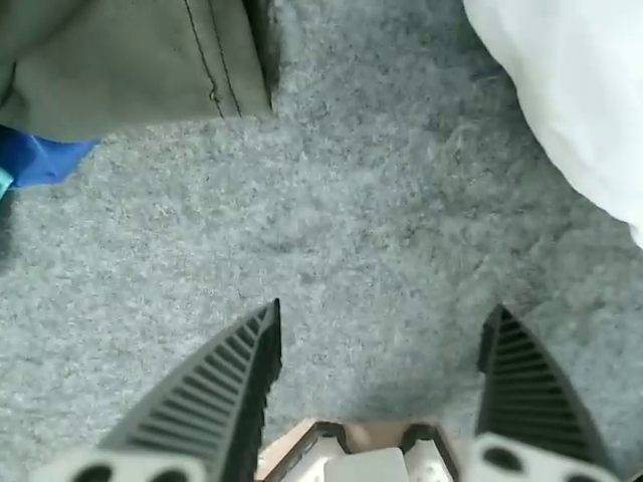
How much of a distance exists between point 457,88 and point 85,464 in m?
0.15

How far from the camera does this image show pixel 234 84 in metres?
0.14

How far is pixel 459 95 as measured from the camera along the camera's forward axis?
0.522 ft

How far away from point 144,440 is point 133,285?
11.2cm

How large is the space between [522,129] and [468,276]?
6.7 cm

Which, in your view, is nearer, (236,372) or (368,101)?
(236,372)

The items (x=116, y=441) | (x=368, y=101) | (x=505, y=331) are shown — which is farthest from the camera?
(x=368, y=101)

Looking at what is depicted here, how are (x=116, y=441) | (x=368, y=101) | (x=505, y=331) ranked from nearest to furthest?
(x=116, y=441)
(x=505, y=331)
(x=368, y=101)

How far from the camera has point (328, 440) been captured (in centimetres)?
22.3

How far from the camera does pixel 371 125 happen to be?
0.539 ft

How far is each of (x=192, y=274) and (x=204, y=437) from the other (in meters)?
0.11

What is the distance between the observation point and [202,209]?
169 millimetres

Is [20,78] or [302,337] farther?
[302,337]

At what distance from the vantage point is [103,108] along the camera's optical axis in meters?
0.14

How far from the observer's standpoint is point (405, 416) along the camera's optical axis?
0.782ft

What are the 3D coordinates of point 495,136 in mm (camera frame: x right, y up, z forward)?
(68, 38, 170)

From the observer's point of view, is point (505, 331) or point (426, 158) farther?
point (426, 158)

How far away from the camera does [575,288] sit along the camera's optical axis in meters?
0.21

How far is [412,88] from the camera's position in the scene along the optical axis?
157mm

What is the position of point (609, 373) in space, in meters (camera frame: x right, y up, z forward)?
(0.161, -0.073, 0.249)

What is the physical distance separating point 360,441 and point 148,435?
17.6 cm

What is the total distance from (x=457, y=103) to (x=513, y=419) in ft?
0.37

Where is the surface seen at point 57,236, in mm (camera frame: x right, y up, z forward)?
(-95, 1, 171)
